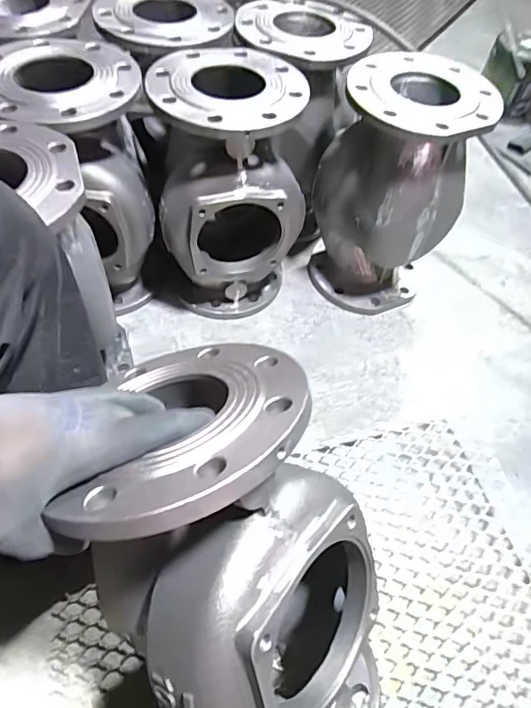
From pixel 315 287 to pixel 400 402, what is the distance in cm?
27.3

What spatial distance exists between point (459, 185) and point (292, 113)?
0.287 m

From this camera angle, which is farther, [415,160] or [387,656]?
[415,160]

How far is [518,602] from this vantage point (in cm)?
62.7

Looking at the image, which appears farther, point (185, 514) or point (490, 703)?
point (490, 703)

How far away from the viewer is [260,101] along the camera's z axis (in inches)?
24.82

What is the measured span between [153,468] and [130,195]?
20.09 inches

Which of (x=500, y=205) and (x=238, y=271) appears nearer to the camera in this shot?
(x=238, y=271)

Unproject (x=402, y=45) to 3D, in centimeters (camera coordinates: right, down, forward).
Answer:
(20.4, -45.8, 74.0)

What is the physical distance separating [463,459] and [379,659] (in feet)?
0.941

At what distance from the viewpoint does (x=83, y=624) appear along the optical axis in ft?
1.989

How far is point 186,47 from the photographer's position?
710mm

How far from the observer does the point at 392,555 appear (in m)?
0.670

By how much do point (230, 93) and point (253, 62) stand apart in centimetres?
10.6

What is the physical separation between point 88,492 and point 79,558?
51.4 centimetres

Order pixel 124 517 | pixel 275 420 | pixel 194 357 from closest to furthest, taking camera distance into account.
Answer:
pixel 124 517
pixel 275 420
pixel 194 357

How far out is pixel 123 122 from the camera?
744 millimetres

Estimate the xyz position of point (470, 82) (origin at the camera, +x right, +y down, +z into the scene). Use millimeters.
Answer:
(287, -382, 699)

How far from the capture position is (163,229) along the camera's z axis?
29.26 inches

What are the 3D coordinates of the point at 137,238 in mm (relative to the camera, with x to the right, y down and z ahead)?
(-192, -173, 746)

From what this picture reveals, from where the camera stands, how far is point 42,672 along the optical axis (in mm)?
577

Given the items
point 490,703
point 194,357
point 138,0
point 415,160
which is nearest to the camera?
point 194,357

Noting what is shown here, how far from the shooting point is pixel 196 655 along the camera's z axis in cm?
32.4
